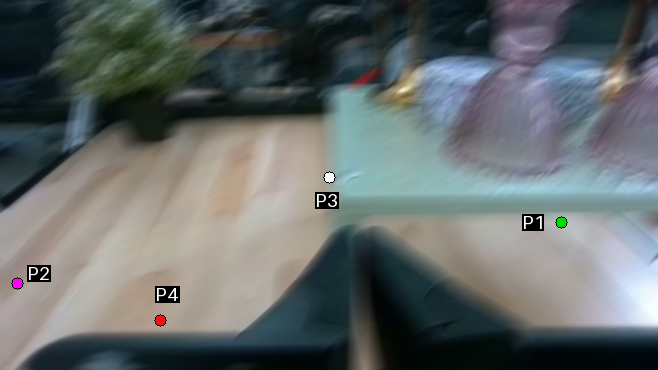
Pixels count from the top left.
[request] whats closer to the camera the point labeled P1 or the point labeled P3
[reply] Of the point labeled P1 and the point labeled P3, the lower depth value goes to the point labeled P1.
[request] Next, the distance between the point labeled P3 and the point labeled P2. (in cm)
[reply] The Euclidean distance from the point labeled P3 to the point labeled P2 measures 33.6 cm.
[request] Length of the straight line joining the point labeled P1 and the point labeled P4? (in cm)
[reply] The segment joining the point labeled P1 and the point labeled P4 has a length of 39.7 cm.
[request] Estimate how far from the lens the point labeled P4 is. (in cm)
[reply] The point labeled P4 is at a depth of 31.5 cm.
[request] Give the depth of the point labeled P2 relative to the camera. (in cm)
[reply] The distance from the camera to the point labeled P2 is 35.4 cm.
